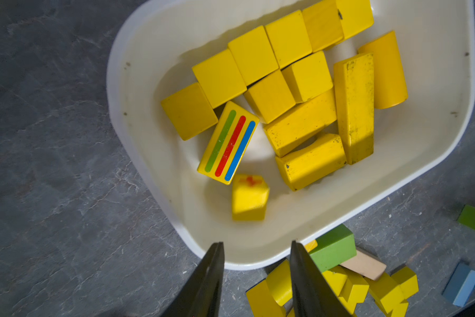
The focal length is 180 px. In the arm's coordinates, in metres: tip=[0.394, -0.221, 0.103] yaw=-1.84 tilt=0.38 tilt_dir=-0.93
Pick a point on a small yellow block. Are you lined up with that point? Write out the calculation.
Small yellow block: pixel (249, 199)
Where the gripper would land: (239, 206)
Offset right in the picture ≈ 0.009 m
Offset up in the picture ≈ 0.007 m
Picture right, in the arm's axes = (cos(yaw), sin(yaw)) = (cos(-1.84), sin(-1.84)) = (-0.266, -0.964)
Picture up, in the arm's axes = (-sin(yaw), cos(yaw)) = (0.964, -0.266)
Move = offset right · picture right + offset up · picture up = 0.009 · (-0.266, -0.964) + 0.007 · (0.964, -0.266) = (0.004, -0.011) m
New position = tip + move = (0.394, -0.221) + (0.004, -0.011) = (0.398, -0.232) m
Distance to move = √(0.004² + (-0.011)²) = 0.012 m
Lined up (within 0.02 m)? 0.012 < 0.02, so yes
